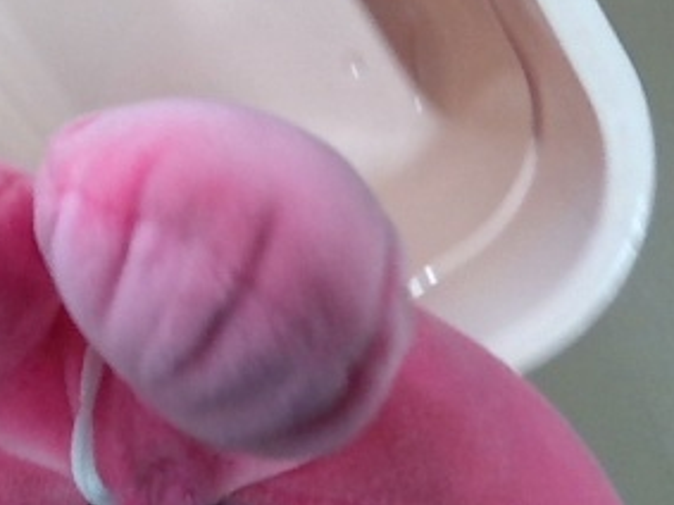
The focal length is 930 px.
The surface at column 82, row 406 is how far from the camera? Use a full sentence. The camera is separated from the surface at column 82, row 406 by 13.7 centimeters.
For this image, determine the depth of the surface at column 5, row 179. Use a full sentence. In camera coordinates, the surface at column 5, row 179 has a depth of 13.4 centimeters.
At what distance from the camera does the surface at column 165, row 360 appear? Use a full sentence. The depth of the surface at column 165, row 360 is 12.0 centimeters.
Compare the depth of the surface at column 501, row 301 and the surface at column 670, row 337. Which is farther? Use a full sentence. Between the surface at column 670, row 337 and the surface at column 501, row 301, the one that lies farther from the camera is the surface at column 670, row 337.
I want to know how far the surface at column 570, row 48 is from the camera. Use a full sentence. From the viewpoint of this photo, the surface at column 570, row 48 is 22.5 centimeters away.
What depth would a depth sensor at the camera report for the surface at column 639, row 191? Use a full sentence. The surface at column 639, row 191 lies at roughly 23.6 centimeters from the camera.
